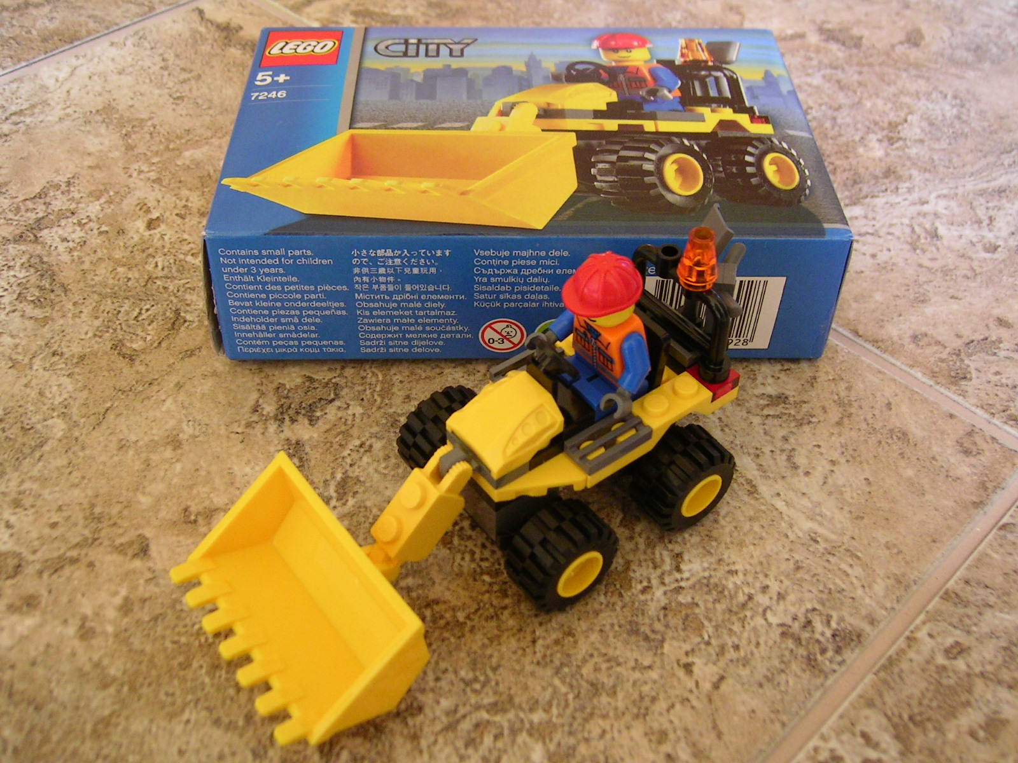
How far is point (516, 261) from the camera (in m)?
0.25
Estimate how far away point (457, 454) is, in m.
0.17
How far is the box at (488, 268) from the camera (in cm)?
27.2
